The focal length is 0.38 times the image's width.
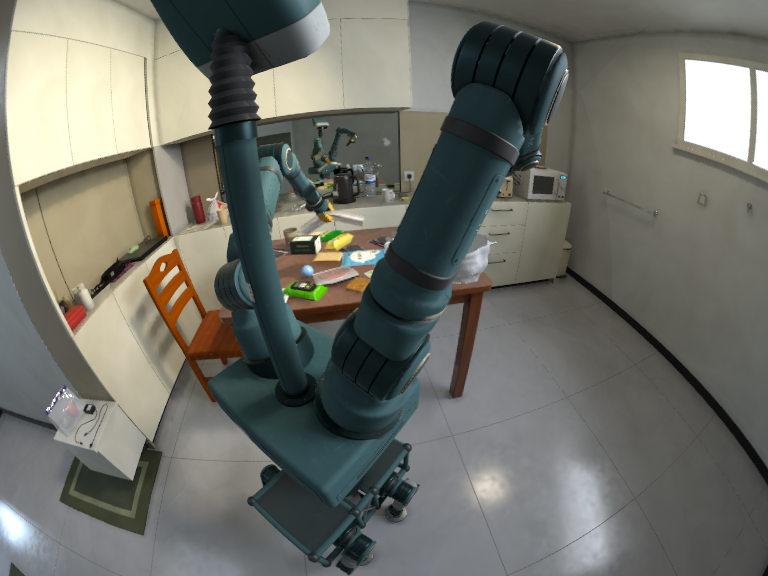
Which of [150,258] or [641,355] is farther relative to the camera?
[641,355]

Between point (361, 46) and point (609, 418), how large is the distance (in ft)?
9.379

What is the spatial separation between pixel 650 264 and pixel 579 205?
1.044 m

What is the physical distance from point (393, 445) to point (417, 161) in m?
2.137

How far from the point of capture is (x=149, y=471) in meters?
1.022

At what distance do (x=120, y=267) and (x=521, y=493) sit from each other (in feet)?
8.237

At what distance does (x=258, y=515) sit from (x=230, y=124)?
1481 mm

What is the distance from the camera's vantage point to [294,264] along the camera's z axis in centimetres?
140.2

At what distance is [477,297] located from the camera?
48.37 inches

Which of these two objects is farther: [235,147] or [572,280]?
[572,280]

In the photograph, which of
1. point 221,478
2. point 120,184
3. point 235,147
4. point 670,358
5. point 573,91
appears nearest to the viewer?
point 235,147

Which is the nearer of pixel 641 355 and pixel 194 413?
pixel 194 413

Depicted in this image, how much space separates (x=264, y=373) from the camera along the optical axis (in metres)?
0.557

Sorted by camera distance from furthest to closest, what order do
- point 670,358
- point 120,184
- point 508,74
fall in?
1. point 670,358
2. point 120,184
3. point 508,74

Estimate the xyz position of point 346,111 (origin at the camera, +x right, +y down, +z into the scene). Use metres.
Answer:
(-0.278, -1.309, 1.871)

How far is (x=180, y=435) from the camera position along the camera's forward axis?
128.7 centimetres

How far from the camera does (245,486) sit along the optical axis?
1.090 meters

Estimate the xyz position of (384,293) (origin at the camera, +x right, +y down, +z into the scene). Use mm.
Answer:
(1, 5, 290)

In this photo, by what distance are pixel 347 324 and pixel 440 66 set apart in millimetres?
2463

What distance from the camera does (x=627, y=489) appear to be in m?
0.861

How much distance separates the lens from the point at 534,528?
855mm

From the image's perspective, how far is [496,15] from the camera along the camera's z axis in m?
1.631

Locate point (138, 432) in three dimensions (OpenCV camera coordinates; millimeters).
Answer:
(-1347, 793, 1048)
